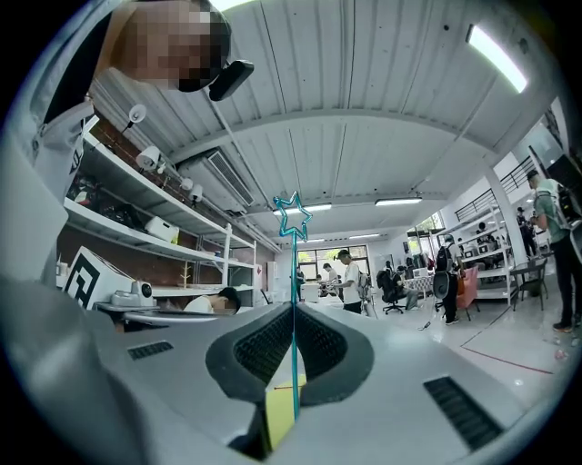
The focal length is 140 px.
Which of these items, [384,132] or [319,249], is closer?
[384,132]

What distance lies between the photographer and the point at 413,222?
432.8 centimetres

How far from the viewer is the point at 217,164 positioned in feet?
5.494

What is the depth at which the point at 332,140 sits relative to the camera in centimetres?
173.6

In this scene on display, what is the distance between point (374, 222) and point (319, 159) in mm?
3494

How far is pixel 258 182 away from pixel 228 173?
1.969 feet

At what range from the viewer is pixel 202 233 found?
6.667 feet

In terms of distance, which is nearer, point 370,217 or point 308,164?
point 308,164

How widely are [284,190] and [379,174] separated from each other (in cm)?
200.2

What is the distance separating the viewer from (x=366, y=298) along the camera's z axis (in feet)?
6.086

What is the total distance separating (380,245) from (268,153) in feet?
18.293

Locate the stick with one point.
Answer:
(294, 273)

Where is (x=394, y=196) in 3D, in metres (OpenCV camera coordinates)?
(2.519, -0.914, 2.946)

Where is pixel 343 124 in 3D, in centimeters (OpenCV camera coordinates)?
(64.9, -143.0, 147.8)

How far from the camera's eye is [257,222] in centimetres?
420.3

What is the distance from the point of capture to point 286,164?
85.92 inches

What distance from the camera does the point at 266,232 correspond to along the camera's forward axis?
5.033 metres

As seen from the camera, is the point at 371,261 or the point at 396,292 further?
the point at 371,261
